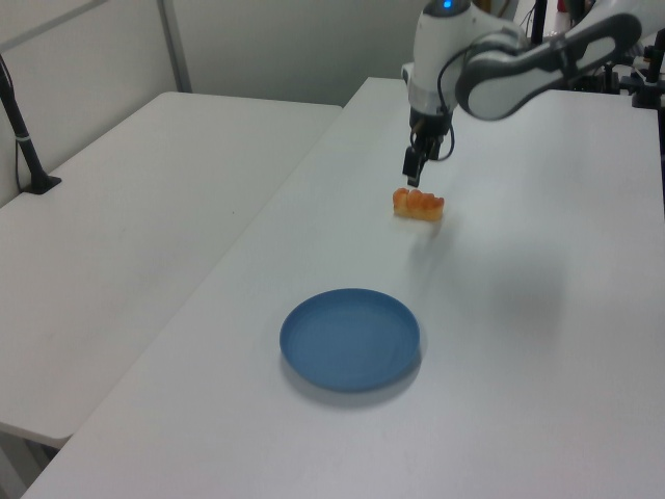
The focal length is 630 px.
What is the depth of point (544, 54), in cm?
87.9
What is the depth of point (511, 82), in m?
0.91
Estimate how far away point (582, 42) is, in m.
0.86
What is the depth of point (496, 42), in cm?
95.0
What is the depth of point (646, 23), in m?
0.85
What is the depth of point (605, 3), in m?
0.85
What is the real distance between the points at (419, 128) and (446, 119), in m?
0.05
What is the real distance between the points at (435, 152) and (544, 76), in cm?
36.2
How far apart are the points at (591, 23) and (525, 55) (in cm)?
9.3
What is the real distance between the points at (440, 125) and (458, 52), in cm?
14.6
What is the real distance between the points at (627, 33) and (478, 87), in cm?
20.3
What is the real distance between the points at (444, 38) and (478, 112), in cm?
12.7
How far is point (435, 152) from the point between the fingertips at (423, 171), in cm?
4.7
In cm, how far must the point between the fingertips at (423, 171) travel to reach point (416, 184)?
5.1
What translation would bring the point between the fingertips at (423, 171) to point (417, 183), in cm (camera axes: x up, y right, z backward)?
-2.8, -1.7, 3.9
